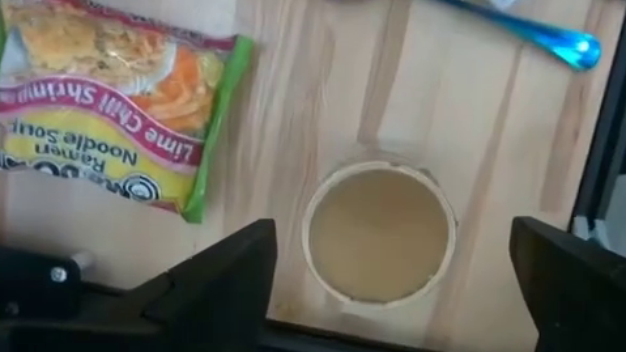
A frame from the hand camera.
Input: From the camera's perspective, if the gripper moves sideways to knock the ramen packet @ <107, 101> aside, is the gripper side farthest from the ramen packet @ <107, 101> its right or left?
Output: Right.
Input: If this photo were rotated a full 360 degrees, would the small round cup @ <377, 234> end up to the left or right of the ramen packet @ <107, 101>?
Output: Right.
